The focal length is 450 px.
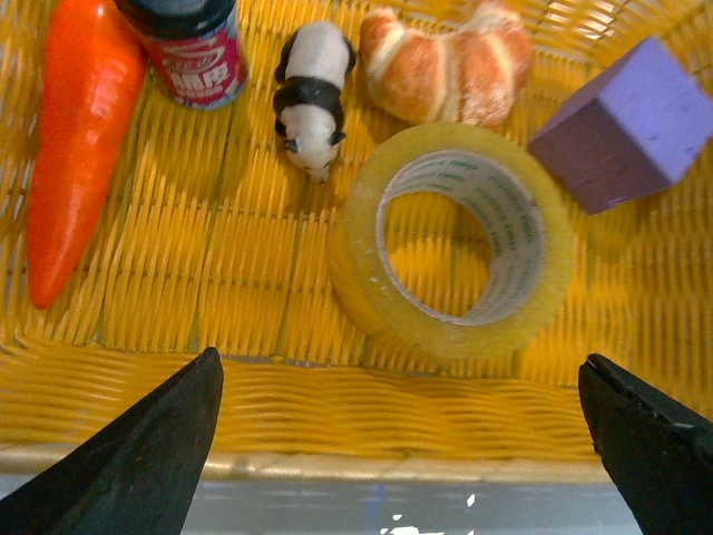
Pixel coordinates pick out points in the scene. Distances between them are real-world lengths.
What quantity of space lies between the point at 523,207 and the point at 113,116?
7.65 inches

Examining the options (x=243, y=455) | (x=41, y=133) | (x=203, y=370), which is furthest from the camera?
(x=41, y=133)

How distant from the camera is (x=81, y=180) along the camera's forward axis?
7.67 inches

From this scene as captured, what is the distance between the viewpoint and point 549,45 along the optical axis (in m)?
0.285

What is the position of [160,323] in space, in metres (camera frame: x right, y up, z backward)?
(-0.093, -0.024, -0.211)

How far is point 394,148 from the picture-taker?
197 mm

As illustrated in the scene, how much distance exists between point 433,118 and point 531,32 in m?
0.113

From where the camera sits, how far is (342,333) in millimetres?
228

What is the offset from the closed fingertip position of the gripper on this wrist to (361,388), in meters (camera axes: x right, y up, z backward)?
(-0.006, -0.032, -0.105)

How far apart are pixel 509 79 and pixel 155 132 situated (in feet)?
0.600

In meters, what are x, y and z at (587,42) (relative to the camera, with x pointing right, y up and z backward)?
(0.150, 0.149, -0.284)

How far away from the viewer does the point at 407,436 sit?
17.7 centimetres

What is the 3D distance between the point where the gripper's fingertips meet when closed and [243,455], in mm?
82

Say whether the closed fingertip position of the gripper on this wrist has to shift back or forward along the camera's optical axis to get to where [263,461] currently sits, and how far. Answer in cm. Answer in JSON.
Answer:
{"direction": "forward", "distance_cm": 5.2}

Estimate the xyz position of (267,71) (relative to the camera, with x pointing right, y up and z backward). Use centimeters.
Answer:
(-4.8, 11.0, -24.3)

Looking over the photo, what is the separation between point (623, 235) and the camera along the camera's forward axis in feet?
0.907

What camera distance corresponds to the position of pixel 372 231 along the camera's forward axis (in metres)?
0.187

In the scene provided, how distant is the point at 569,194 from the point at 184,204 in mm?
221

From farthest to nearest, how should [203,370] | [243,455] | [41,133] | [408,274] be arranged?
[408,274] > [41,133] > [243,455] > [203,370]

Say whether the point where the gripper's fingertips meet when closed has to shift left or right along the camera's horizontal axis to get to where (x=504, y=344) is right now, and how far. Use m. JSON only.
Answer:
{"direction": "right", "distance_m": 0.055}

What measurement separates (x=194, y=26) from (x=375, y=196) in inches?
3.75

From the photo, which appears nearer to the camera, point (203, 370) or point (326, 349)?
point (203, 370)

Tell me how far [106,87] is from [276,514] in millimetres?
216

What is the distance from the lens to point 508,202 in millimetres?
219

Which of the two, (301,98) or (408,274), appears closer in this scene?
(301,98)

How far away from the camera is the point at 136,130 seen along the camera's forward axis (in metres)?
0.225

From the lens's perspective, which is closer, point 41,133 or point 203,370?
point 203,370
